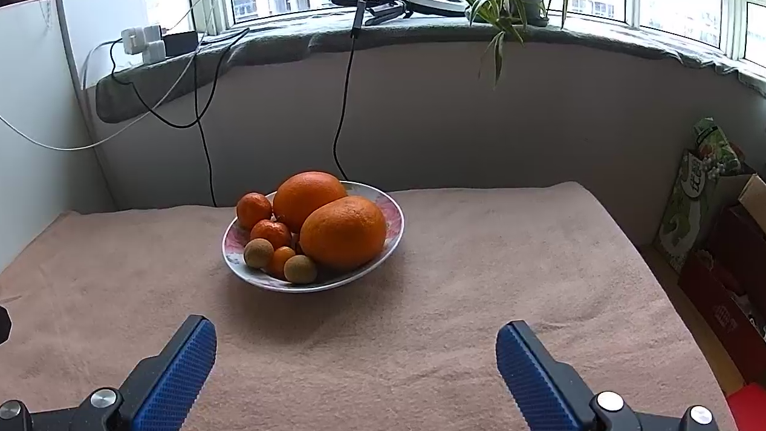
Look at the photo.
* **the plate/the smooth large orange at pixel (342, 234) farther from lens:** The plate
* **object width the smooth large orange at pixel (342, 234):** 0.070 meters
